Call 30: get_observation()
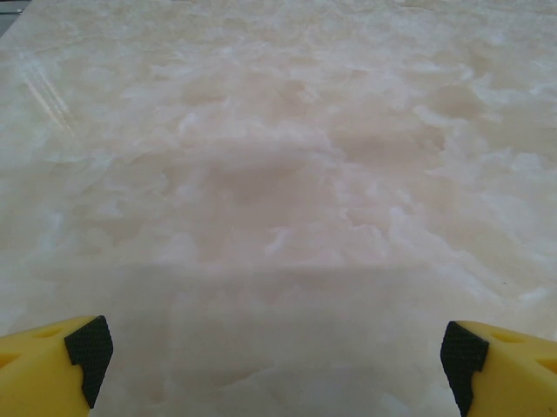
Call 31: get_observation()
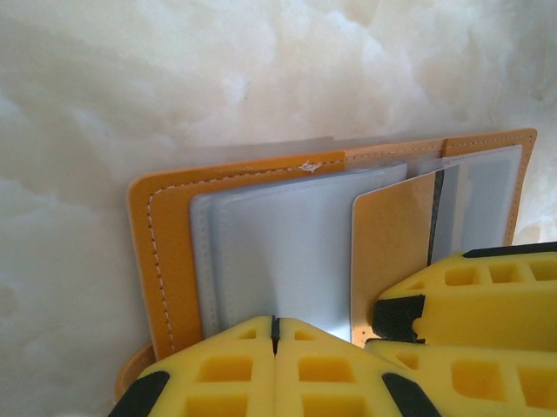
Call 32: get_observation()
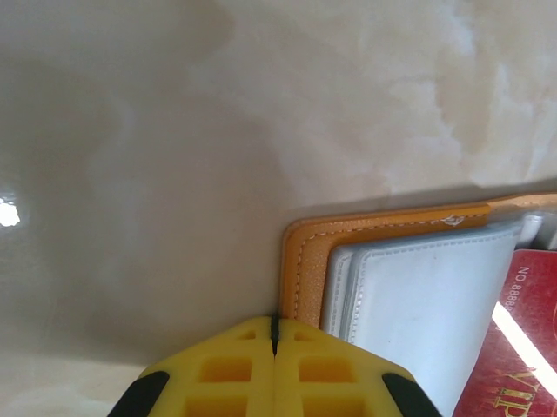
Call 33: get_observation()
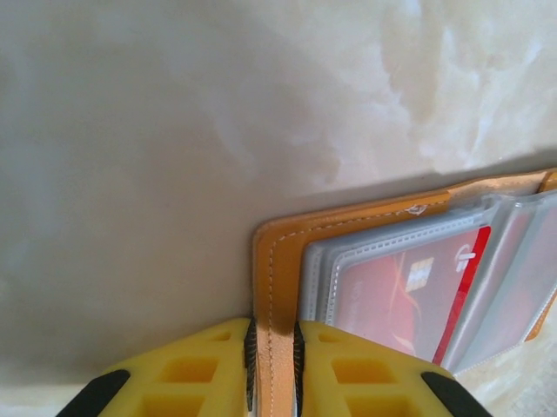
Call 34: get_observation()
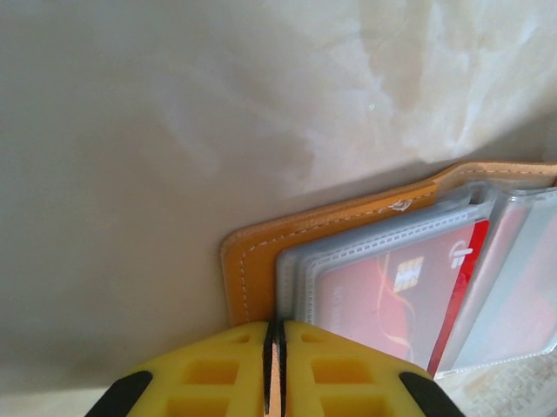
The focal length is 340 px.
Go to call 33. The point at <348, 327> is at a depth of 4 inches.
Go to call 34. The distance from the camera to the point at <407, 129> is 3 inches.
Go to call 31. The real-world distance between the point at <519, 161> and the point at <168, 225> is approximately 6 inches.
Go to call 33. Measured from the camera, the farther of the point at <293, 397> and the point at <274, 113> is the point at <293, 397>.
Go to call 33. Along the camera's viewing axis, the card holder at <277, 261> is 3 inches out.
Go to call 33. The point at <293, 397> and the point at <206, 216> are 3 inches apart.
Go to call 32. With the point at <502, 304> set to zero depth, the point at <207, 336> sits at -1 inch.
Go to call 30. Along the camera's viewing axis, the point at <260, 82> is 10 inches out.
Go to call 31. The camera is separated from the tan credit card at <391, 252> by 5 inches.
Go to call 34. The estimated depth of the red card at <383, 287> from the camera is 4 inches.
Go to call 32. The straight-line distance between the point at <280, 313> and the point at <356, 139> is 2 inches.
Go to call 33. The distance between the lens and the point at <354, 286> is 4 inches.
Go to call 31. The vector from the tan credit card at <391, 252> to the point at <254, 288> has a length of 2 inches.
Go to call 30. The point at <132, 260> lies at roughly 6 inches from the camera.
